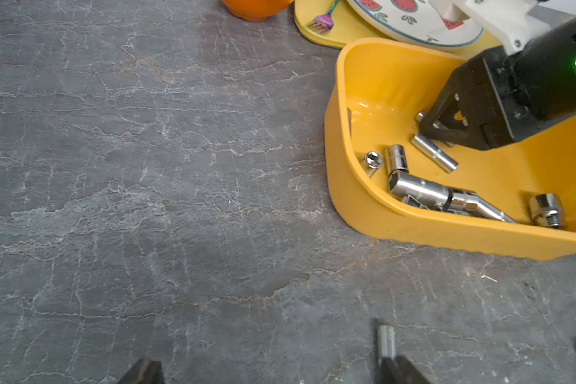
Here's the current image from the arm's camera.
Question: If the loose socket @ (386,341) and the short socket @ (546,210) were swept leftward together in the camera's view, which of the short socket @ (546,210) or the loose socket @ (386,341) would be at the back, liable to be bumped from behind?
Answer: the short socket

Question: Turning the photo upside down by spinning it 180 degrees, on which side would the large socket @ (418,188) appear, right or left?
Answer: left

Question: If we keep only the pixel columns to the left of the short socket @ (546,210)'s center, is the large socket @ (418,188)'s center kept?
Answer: yes

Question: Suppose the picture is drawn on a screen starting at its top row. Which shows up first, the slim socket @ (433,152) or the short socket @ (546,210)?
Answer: the slim socket

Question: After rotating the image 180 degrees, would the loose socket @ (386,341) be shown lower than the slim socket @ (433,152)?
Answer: no

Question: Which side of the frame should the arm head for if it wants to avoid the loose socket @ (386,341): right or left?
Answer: left

